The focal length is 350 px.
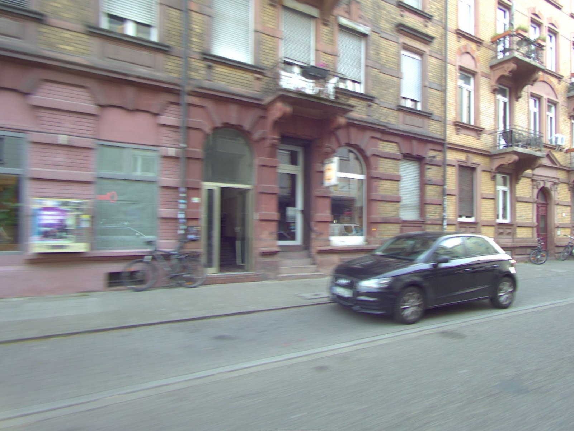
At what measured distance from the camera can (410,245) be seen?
24.7 feet

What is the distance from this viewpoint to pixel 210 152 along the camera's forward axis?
13917 mm

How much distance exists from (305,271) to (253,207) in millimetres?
2179

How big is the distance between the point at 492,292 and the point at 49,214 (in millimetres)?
8642

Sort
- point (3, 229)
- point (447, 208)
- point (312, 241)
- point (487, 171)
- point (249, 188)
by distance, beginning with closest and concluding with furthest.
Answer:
point (3, 229)
point (249, 188)
point (312, 241)
point (447, 208)
point (487, 171)

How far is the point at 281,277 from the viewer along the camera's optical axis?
9186mm

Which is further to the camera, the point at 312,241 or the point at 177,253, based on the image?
the point at 312,241

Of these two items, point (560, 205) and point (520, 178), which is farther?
point (560, 205)

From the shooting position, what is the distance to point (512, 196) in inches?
597

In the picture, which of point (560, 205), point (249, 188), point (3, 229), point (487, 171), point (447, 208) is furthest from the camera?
point (560, 205)

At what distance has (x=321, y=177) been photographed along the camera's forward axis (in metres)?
10.2

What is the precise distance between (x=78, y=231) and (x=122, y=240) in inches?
37.0

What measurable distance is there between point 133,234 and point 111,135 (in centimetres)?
211

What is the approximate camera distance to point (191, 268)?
819cm

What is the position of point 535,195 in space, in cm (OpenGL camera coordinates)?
(1200, 90, -1659)

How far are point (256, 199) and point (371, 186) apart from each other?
3.98 m

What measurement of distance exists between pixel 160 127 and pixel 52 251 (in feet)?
10.9

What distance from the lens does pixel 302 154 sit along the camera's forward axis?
1067cm

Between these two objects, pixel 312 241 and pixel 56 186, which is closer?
pixel 56 186

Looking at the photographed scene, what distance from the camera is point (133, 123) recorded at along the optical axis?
806 cm

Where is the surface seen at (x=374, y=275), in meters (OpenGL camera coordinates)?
(1.39, -0.92, -5.55)

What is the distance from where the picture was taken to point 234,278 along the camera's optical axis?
877 centimetres

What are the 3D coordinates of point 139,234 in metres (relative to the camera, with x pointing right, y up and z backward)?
(-3.31, -0.41, -8.07)
